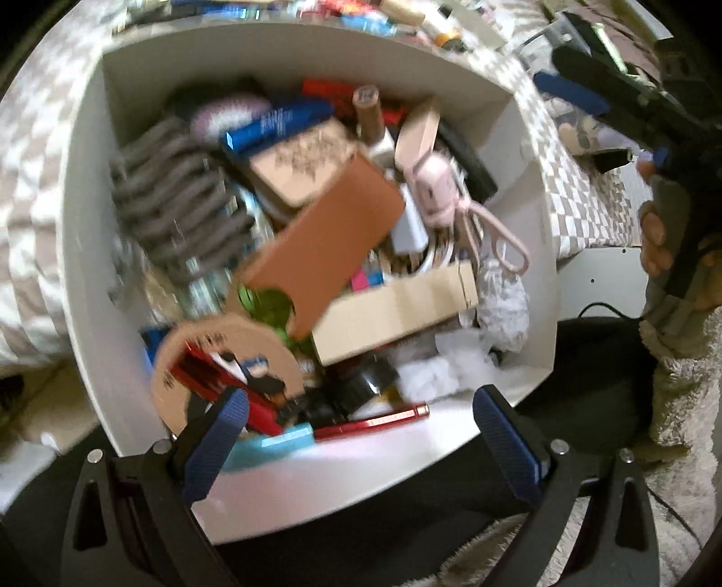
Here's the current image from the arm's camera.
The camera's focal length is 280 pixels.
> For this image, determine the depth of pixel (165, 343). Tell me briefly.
Maybe 128mm.
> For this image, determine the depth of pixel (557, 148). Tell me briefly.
Maybe 407mm.
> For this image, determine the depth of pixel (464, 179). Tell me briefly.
Maybe 211mm.
